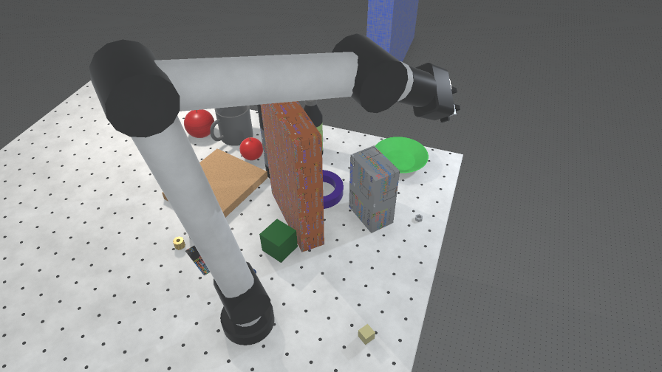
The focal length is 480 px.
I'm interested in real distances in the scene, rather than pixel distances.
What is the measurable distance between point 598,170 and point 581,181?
5.00 inches

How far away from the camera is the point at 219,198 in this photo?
114.7 cm

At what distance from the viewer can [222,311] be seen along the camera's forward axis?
92.0 centimetres

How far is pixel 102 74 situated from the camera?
0.500 m

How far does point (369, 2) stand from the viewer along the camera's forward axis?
95.45 inches

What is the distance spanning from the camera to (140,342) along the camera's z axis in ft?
2.993

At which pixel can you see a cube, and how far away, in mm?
(366, 333), 897 mm

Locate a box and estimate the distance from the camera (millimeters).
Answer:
(295, 170), 890 millimeters

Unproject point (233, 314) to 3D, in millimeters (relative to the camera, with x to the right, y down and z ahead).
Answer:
(-167, 220, 824)

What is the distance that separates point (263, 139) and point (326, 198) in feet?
0.670

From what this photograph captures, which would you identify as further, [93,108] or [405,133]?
[405,133]

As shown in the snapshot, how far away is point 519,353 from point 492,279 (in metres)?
0.308

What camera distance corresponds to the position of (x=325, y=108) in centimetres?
270.8

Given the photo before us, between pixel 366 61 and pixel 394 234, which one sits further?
pixel 394 234

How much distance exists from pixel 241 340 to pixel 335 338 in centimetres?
17.5

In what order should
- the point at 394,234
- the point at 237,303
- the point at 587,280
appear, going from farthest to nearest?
1. the point at 587,280
2. the point at 394,234
3. the point at 237,303

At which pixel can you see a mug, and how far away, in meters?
(233, 125), 1.278 meters

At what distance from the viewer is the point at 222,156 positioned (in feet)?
4.129

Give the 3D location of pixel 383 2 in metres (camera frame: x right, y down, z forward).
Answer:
(0.259, -0.914, 2.401)

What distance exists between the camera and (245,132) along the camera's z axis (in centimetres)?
131.1
